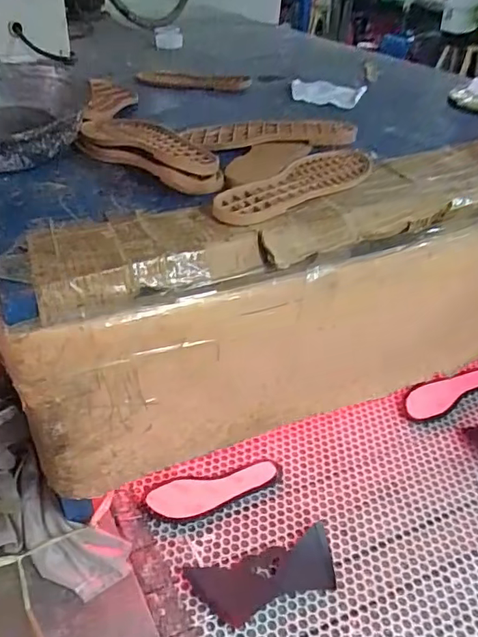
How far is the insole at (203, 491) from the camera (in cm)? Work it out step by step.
Endpoints: (144, 503), (279, 475)
Physical span ≈ 21.9 cm
Span in pixels = √((279 − 144)² + (503 − 475)²) = 138 px
Focal length ≈ 500 px
Distance = focal length × physical span / span in pixels = 500 × 21.9 / 138 = 79.3 cm
